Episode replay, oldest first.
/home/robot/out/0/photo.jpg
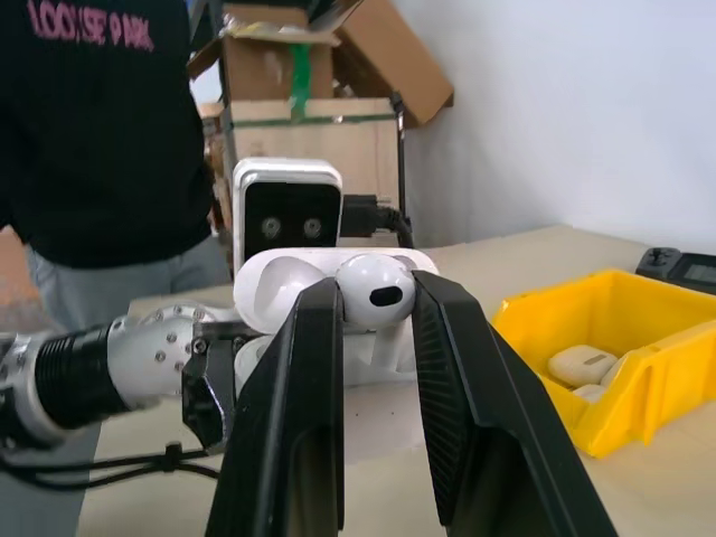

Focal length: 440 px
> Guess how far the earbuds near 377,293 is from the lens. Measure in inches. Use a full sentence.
The earbuds near 377,293 lie at roughly 3.7 inches from the camera.
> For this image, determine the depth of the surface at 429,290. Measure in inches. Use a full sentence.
The picture puts the surface at 429,290 at a depth of 3.4 inches.
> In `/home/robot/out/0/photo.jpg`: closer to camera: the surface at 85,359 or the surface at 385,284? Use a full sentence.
Comparing the surface at 85,359 and the surface at 385,284, the smaller distance from the camera belongs to the surface at 385,284.
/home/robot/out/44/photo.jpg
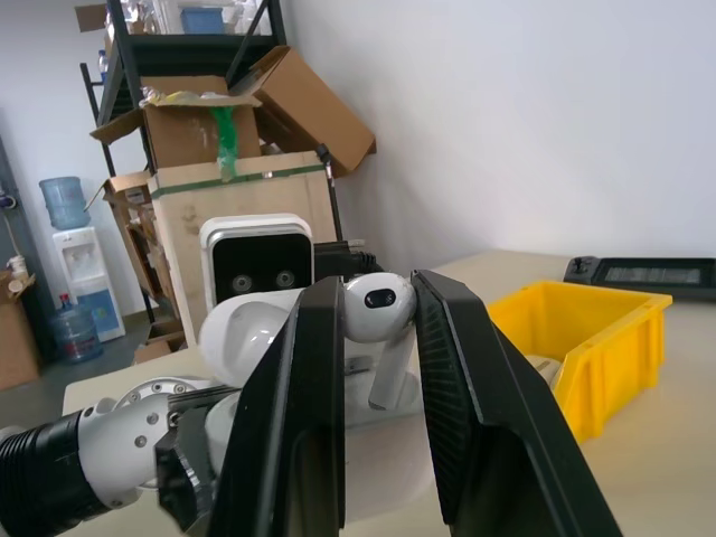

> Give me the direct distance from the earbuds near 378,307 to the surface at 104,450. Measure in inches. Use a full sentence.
From the earbuds near 378,307 to the surface at 104,450 it is 8.2 inches.
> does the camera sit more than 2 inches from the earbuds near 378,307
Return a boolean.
True
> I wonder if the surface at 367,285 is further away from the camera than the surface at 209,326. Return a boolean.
False
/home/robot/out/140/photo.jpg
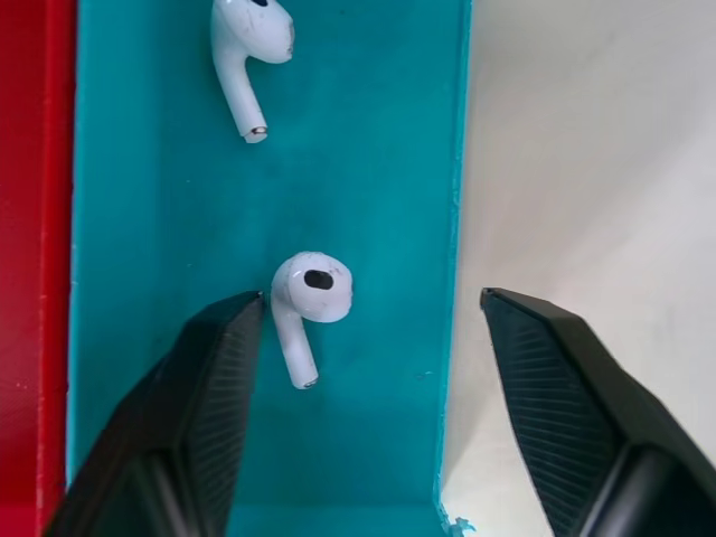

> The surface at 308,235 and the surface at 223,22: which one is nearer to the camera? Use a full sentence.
Between the surface at 308,235 and the surface at 223,22, the one closer to the camera is the surface at 223,22.
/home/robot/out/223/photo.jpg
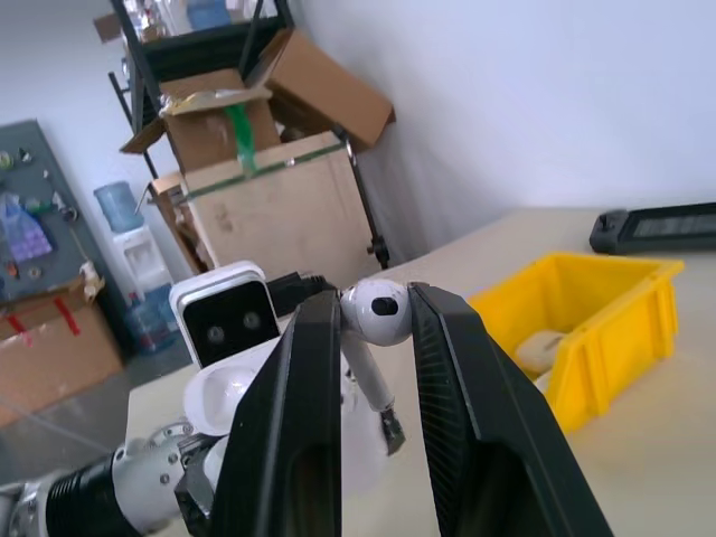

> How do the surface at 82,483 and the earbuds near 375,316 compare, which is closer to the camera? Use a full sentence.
Measured from the camera, the closer of the surface at 82,483 and the earbuds near 375,316 is the earbuds near 375,316.
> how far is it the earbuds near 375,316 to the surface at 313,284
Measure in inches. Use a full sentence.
The vector from the earbuds near 375,316 to the surface at 313,284 has a length of 6.0 inches.
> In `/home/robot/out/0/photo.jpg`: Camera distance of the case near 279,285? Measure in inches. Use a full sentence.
The case near 279,285 has a depth from the camera of 4.3 inches.
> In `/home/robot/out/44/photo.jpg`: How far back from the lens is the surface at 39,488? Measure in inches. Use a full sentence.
The distance from the camera to the surface at 39,488 is 8.7 inches.
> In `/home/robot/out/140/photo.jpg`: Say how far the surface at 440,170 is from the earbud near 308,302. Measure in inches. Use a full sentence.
Measured point to point, the surface at 440,170 and the earbud near 308,302 are 2.1 inches apart.
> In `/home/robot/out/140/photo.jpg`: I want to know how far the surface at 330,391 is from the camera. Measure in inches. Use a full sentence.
From the lens, the surface at 330,391 is about 4.8 inches away.
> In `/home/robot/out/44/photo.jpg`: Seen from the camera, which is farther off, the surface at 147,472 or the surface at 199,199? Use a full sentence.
Between the surface at 199,199 and the surface at 147,472, the one that lies farther from the camera is the surface at 199,199.
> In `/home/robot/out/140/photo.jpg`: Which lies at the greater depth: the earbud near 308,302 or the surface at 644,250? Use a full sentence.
Comparing the earbud near 308,302 with the surface at 644,250, the object at greater depth is the surface at 644,250.
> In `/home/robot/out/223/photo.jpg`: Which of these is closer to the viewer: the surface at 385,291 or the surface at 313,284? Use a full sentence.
When the surface at 385,291 and the surface at 313,284 are compared by distance to the camera, the closer is the surface at 385,291.
